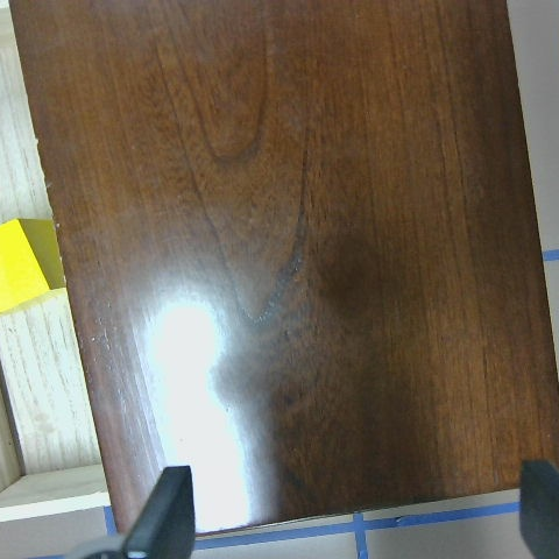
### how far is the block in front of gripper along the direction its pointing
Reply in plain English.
Roughly 20.0 cm ahead of the tips.

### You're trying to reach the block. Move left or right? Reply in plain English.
Left, as far as I can tell.

